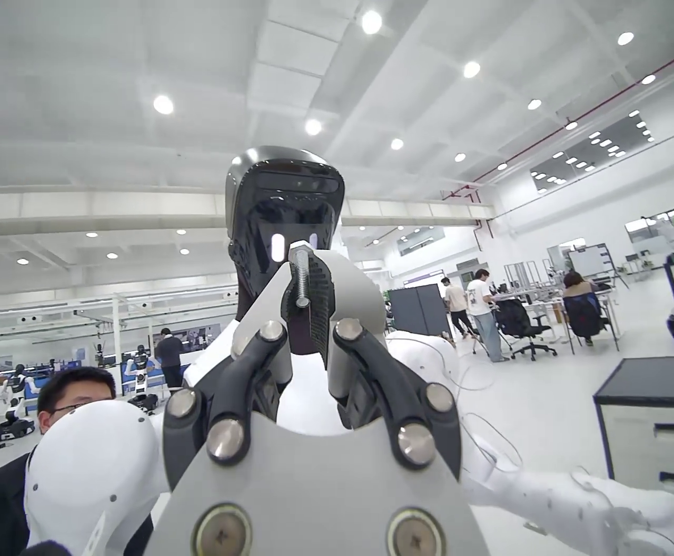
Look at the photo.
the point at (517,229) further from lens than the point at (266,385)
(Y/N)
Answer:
Y
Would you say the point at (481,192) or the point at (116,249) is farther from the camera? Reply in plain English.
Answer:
I think the point at (481,192).
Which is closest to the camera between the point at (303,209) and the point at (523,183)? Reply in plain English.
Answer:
The nearer one is the point at (303,209).
